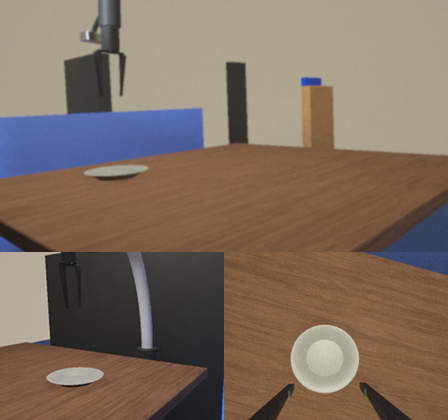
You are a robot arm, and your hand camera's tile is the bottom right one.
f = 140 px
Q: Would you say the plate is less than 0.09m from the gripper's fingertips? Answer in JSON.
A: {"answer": false}
